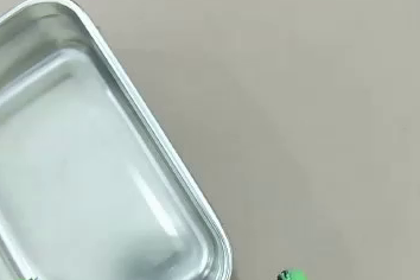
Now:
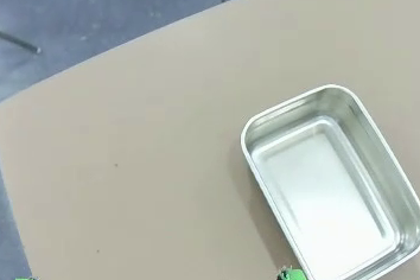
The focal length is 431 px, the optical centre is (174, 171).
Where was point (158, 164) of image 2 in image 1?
out of view
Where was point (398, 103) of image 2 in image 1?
[208, 5]
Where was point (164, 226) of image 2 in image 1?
out of view
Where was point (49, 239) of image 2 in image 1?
out of view
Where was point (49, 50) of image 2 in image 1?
out of view
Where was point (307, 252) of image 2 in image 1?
out of view
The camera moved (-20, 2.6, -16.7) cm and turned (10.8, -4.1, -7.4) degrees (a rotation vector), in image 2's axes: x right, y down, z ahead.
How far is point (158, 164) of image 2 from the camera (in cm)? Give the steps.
Match in image 1: out of view, so can't triangulate
Depth by eye ≈ 45.2 cm
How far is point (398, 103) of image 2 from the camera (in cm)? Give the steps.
Match in image 1: (208, 5)
Lens distortion: too large to triangulate
Depth by eye ≈ 43.5 cm
